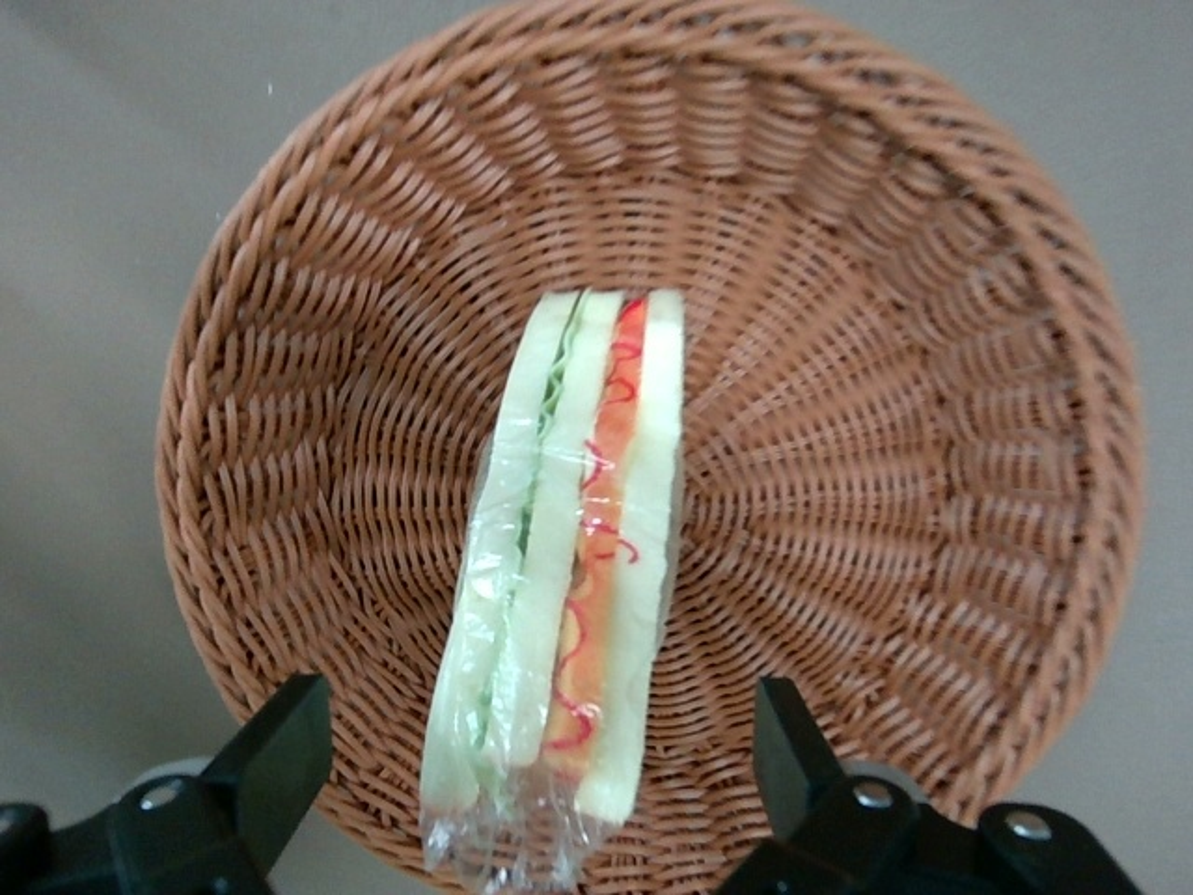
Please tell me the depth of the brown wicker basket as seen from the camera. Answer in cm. Roughly 24.7 cm from the viewpoint.
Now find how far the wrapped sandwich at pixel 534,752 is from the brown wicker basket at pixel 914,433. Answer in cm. 16.9 cm or so.
